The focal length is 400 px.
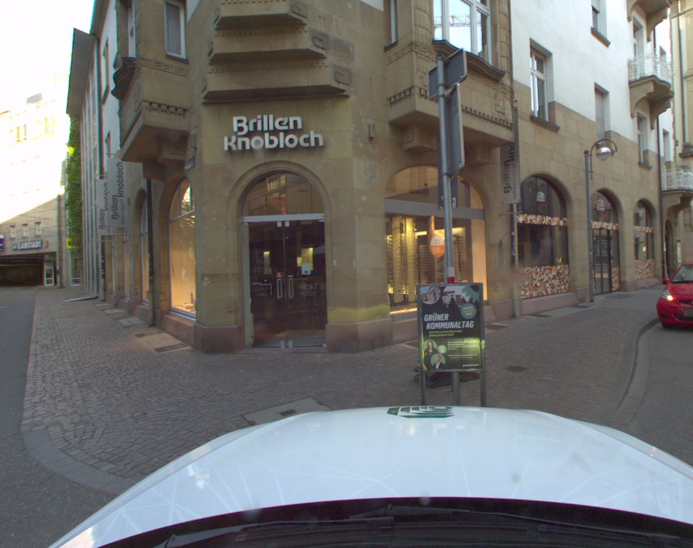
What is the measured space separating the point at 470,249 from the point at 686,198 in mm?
15281

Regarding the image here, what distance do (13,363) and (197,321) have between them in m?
2.75

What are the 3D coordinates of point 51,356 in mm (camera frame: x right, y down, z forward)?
(-5173, 1429, 8293)

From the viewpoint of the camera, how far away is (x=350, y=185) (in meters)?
6.65

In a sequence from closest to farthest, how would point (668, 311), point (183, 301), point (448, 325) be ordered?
point (448, 325)
point (668, 311)
point (183, 301)

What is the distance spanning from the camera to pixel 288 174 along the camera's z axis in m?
7.02

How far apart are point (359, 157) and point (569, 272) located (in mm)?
8078

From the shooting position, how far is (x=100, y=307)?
18002 millimetres

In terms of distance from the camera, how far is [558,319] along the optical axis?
856cm

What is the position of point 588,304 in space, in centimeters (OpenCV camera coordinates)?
(711, 92, 1064)

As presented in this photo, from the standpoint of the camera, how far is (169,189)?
978 cm

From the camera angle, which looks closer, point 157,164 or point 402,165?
point 402,165

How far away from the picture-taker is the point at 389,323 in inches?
277

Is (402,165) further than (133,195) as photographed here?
No

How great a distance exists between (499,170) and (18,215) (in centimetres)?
4901

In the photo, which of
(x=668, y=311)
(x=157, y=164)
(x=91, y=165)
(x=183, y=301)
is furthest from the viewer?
(x=91, y=165)

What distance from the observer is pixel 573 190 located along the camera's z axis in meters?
11.0

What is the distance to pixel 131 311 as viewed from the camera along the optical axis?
1386 centimetres

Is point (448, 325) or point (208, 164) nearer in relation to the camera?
point (448, 325)

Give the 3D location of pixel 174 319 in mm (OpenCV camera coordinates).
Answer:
(-3564, 945, 9408)

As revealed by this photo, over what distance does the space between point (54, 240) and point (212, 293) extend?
40.3m

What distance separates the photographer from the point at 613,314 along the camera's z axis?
8706 mm

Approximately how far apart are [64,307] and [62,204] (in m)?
25.2
